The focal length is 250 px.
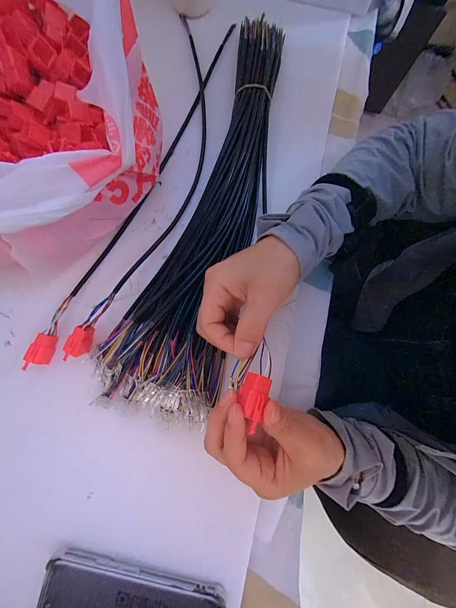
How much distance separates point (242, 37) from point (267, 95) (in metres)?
0.099

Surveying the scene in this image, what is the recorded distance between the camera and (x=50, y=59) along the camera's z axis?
0.243 m

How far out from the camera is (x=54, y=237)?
248 millimetres

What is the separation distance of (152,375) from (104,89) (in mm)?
251

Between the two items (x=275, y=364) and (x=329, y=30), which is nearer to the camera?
(x=275, y=364)

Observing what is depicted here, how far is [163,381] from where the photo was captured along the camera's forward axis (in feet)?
0.770

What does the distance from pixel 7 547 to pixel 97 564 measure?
0.286ft

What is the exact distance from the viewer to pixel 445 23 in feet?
3.478

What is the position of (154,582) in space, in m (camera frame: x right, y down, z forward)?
(-0.067, 0.254, 0.227)

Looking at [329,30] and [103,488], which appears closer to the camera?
[103,488]

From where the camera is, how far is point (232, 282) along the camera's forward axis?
0.193 metres

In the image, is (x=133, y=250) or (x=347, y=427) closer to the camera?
(x=347, y=427)

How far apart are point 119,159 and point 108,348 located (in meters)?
0.177

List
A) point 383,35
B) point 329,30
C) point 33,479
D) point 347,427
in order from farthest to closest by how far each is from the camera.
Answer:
1. point 383,35
2. point 329,30
3. point 33,479
4. point 347,427

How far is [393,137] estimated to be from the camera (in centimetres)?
25.8

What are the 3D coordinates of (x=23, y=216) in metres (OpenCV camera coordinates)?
(-0.154, -0.066, 0.187)

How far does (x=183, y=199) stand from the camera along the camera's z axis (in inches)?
12.14

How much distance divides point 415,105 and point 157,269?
1.754 m

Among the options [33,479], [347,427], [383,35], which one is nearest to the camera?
[347,427]

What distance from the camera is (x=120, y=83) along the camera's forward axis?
0.696 feet

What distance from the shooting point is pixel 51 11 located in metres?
0.248

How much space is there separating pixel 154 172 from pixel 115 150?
69 millimetres

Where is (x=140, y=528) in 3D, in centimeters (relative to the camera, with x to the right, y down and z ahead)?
(-9.0, 23.1, 25.5)
